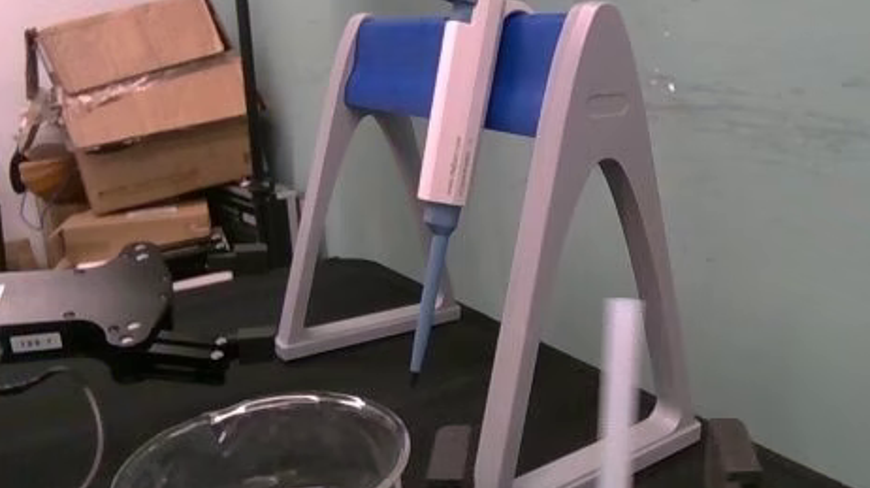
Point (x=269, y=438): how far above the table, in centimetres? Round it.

10 cm

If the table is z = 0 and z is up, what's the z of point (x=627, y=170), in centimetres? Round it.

18 cm

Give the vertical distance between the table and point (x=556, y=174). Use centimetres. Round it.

19 cm

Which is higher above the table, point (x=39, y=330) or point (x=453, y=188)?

Point (x=453, y=188)

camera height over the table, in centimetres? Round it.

26 cm

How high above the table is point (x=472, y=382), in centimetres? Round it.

0 cm

